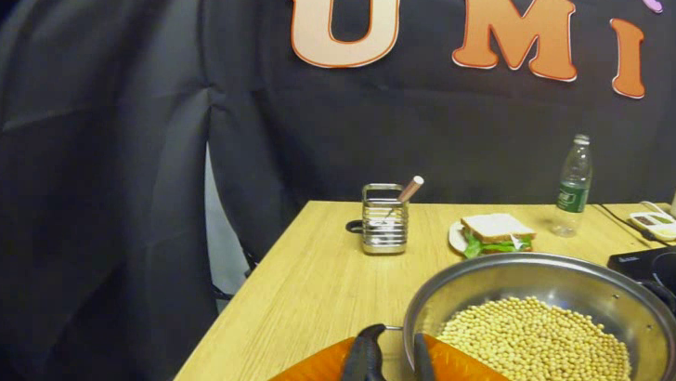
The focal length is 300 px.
Q1. Work out how far the point at (278, 18) is from the camera's viewpoint.
[1] 2.414 m [2] 1.276 m [3] 4.565 m [4] 0.675 m
A1. 4

Q2. I want to know how far the point at (478, 184) is from the camera.
[1] 3.344 m [2] 1.523 m [3] 0.316 m [4] 0.694 m
A2. 4

Q3. Estimate depth: the point at (293, 68).
[1] 0.250 m [2] 0.147 m [3] 0.719 m [4] 0.424 m
A3. 3

Q4. How far from the point at (191, 143) is the point at (278, 18)?
[1] 0.438 m [2] 0.666 m
A4. 1

Q5. How far does the point at (133, 174) lie from the point of view of this shot?
[1] 0.159 m [2] 0.296 m [3] 0.550 m [4] 1.023 m
A5. 3

Q6. From the viewpoint of this shot, is the point at (165, 305) under 0.4 m away?
[1] No [2] Yes
A6. 1

Q7. Can you estimate how far the point at (478, 184) is from the point at (293, 68)?
[1] 1.085 m [2] 0.594 m
A7. 2

